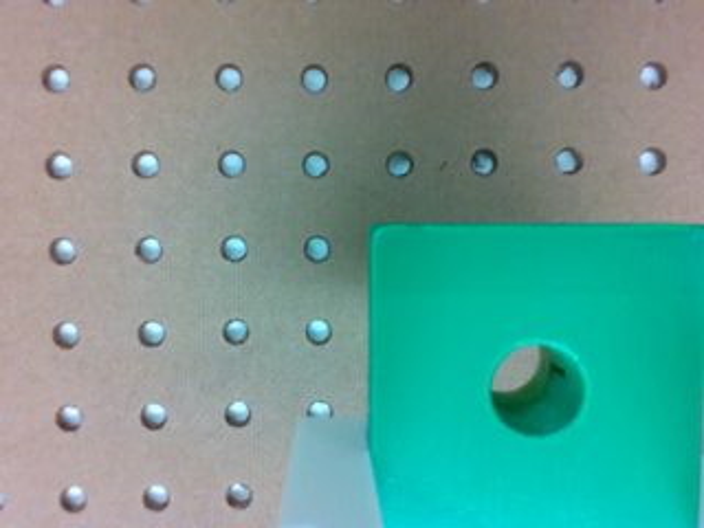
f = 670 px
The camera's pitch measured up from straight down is 4°.
